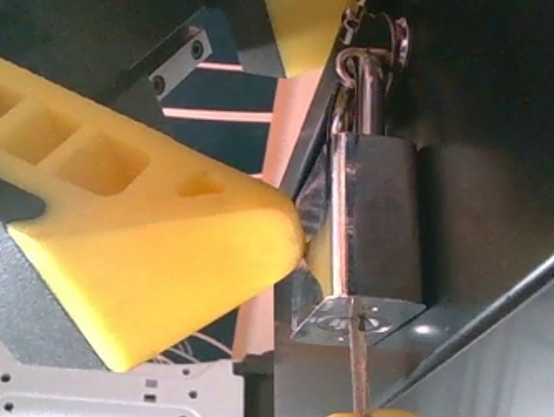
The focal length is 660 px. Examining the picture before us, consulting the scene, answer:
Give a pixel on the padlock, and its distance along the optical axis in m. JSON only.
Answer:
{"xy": [375, 226], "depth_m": 0.105}

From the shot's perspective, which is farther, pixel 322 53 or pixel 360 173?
pixel 322 53

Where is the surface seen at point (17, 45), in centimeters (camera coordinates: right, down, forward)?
(-5.7, -3.6, 15.1)

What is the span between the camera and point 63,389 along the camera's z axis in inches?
17.54

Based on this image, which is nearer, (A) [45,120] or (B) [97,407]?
(A) [45,120]

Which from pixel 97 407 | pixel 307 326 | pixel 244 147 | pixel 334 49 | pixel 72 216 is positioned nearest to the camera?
pixel 72 216

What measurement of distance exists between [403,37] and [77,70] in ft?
0.281

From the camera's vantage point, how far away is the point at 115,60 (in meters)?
0.173

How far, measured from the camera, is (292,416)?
0.193 meters

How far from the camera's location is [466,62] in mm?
93

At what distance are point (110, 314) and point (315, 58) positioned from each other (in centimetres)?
10.8

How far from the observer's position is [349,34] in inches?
5.18

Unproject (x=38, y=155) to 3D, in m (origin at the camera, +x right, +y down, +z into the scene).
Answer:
(-0.037, -0.008, 0.108)

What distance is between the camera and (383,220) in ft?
0.346

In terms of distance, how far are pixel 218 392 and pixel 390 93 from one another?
1.278ft

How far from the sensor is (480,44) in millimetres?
89

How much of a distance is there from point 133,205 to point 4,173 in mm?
19

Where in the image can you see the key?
(359, 374)

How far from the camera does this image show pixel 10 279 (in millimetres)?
108
